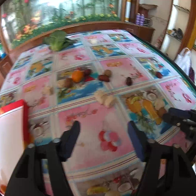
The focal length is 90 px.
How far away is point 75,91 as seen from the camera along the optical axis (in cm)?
22.4

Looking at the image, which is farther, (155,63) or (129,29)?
(129,29)

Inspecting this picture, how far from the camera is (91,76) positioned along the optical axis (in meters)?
0.25

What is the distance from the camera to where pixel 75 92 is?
222 mm

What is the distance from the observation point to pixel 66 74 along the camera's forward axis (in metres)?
0.26

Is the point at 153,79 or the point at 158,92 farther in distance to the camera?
the point at 153,79

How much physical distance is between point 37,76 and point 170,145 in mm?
428

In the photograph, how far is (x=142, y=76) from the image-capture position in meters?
0.25

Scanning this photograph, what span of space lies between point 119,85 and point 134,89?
0.134ft

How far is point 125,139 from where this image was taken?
0.15 m

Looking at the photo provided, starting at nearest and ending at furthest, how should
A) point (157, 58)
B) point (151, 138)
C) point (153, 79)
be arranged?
point (151, 138)
point (153, 79)
point (157, 58)

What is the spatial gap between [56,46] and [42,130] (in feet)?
1.18

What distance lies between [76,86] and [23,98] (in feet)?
0.59

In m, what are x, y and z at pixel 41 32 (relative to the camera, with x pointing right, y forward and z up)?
(-0.754, 0.808, 0.853)

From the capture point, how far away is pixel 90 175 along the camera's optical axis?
0.12 metres

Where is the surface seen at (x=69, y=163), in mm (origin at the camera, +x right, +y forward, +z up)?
(-53, 130, -116)

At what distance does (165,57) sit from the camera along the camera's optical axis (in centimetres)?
33.9
